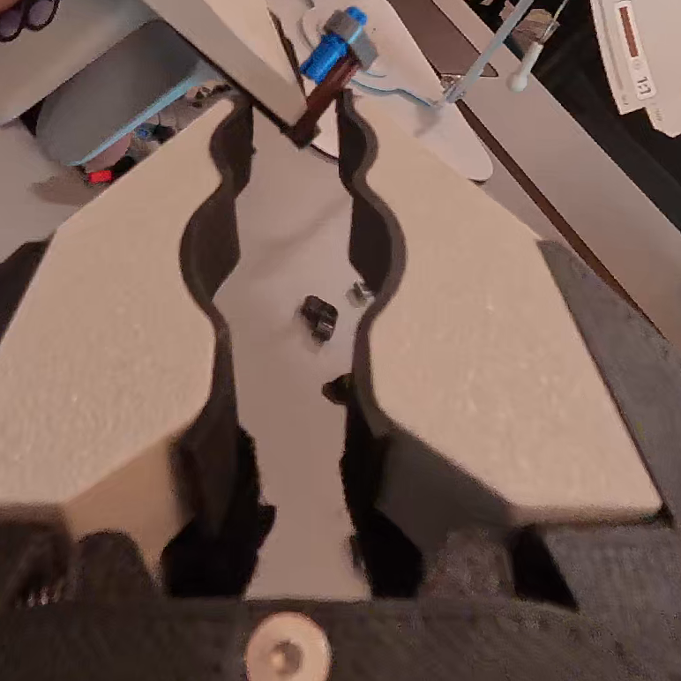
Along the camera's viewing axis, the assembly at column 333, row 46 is 12.8cm out.
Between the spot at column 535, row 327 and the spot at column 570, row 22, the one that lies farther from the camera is the spot at column 570, row 22.
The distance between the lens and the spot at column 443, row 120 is 48.5cm.
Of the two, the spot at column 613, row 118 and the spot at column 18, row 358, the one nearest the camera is the spot at column 18, row 358.
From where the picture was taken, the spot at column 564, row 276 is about 9.2cm away.
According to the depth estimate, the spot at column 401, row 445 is 7.4cm from the camera.
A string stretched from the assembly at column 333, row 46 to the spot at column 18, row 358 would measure 8.4cm.
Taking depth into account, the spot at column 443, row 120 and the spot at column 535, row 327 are 43.2cm apart.
